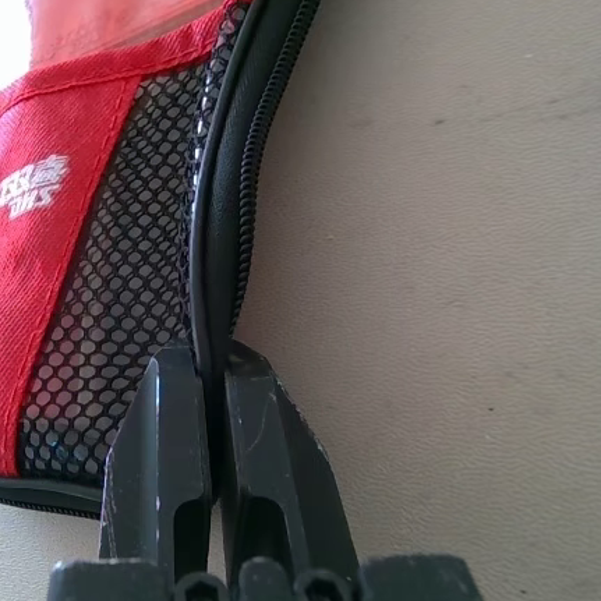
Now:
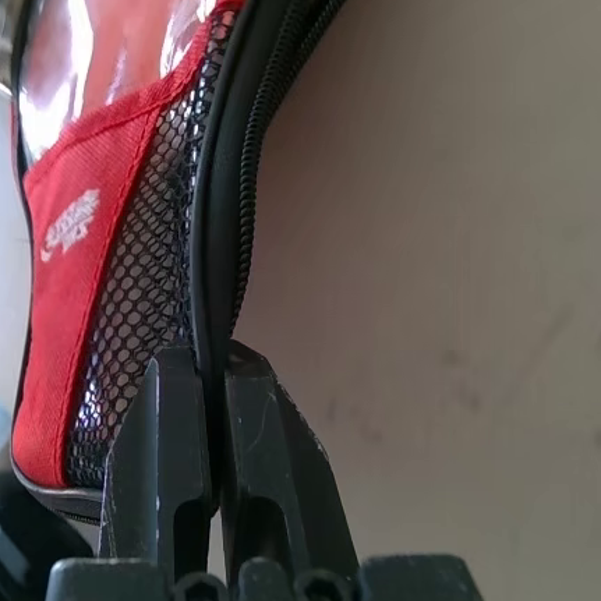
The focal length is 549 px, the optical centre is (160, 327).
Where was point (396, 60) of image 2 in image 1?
[296, 218]
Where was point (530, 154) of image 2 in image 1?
[466, 381]
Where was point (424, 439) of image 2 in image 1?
out of view
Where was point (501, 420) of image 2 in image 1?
out of view
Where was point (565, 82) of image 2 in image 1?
[511, 282]
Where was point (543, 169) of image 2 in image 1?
[484, 408]
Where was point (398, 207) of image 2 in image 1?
hidden
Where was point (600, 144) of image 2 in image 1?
[563, 385]
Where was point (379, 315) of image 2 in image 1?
hidden
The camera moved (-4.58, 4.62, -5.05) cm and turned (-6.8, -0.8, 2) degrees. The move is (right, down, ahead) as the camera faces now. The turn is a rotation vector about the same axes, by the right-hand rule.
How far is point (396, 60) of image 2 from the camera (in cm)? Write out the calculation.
In image 1: (296, 218)
Lens distortion: small
With the camera's turn undone = (296, 218) rotated by (6.8, 0.8, -2) degrees = (303, 143)
Shift in x = 303 - 396 = -93 px
Pixels from centre = 303 - 160 = 143 px
Depth = (focal length * move right - pixels from centre * move ahead) / shift = (549 * (-4.58) - 143 * (-5.05)) / (-93) = (-2514.42 - (-722.15)) / (-93) = -1792.27 / (-93) = 19.3 cm
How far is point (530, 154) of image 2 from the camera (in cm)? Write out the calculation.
In image 1: (466, 381)
Lens distortion: too large to triangulate
Estimated depth: about 15.7 cm
